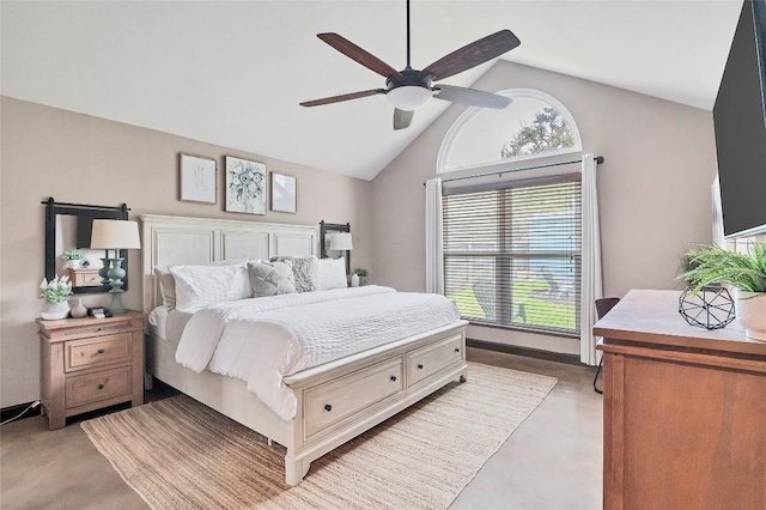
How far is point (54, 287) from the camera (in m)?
2.750
